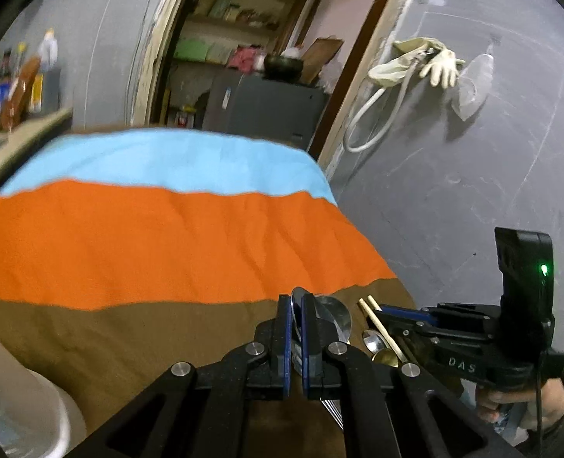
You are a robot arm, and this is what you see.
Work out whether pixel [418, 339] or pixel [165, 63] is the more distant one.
pixel [165, 63]
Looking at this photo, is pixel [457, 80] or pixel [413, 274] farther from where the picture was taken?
pixel [413, 274]
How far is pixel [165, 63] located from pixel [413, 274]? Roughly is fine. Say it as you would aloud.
one hundred sixty-nine centimetres
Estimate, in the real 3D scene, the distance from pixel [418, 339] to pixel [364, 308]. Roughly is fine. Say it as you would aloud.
six centimetres
